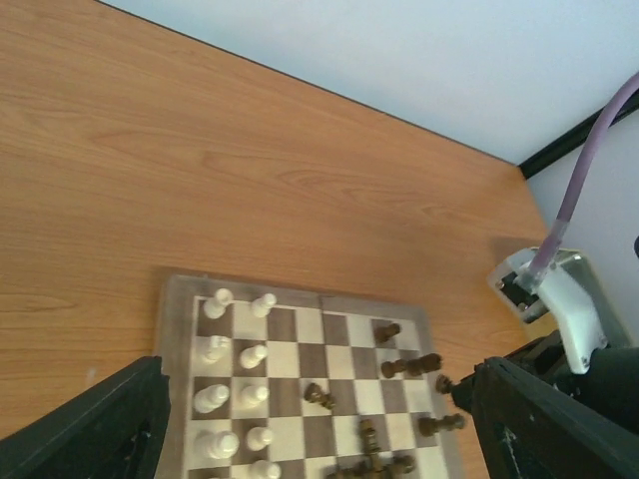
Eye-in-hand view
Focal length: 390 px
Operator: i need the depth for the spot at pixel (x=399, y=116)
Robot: 72.2 centimetres.
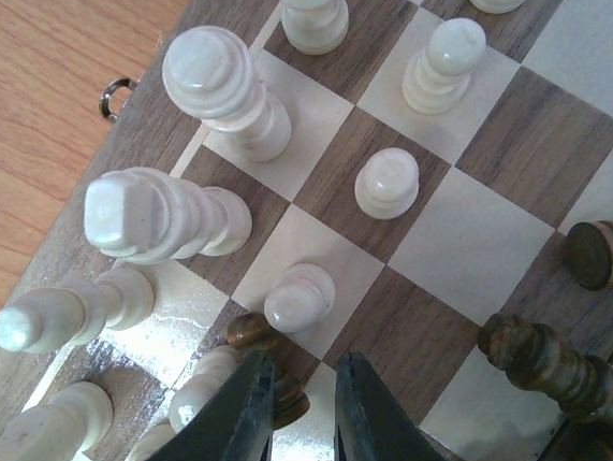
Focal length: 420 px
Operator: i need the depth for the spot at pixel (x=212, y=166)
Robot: 11.4 centimetres.
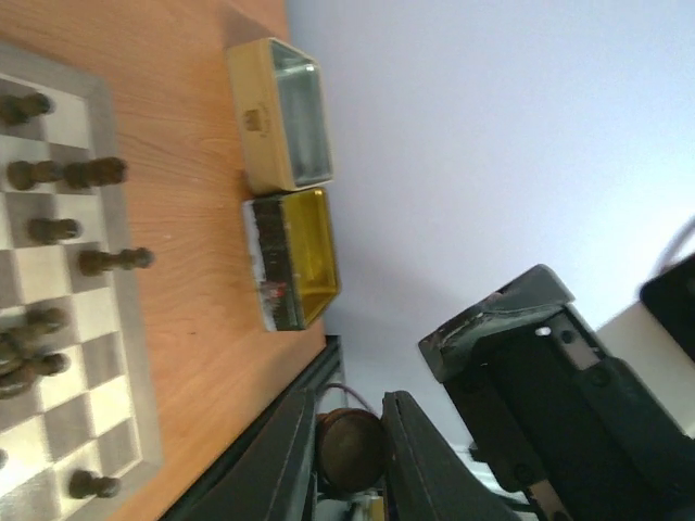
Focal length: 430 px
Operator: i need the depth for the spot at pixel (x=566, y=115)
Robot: 65.3 centimetres.
